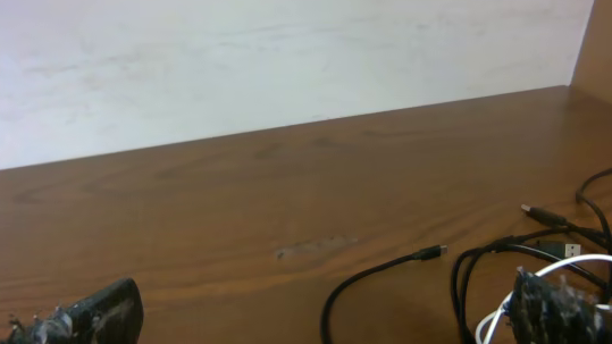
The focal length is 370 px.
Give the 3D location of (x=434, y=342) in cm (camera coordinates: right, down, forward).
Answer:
(9.3, 12.3, 25.9)

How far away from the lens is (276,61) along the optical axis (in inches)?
22.32

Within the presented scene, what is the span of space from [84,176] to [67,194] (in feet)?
0.16

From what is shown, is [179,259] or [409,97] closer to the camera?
[179,259]

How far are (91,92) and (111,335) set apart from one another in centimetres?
56.0

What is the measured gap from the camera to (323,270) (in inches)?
13.10

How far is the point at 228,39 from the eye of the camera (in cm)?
54.2

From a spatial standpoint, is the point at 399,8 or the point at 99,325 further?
the point at 399,8

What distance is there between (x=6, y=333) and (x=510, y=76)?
756 mm

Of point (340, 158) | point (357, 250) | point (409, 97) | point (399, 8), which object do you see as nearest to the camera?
point (357, 250)

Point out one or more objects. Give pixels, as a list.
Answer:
- black cable (372, 269)

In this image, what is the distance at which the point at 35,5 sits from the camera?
1.606 ft

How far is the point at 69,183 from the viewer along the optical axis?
53.6 cm

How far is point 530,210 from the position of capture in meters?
0.37

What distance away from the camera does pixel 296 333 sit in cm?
28.0

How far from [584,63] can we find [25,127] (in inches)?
36.08

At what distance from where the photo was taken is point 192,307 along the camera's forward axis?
0.31 meters

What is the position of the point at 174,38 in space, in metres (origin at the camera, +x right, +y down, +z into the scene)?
(-0.185, -0.189, 0.530)
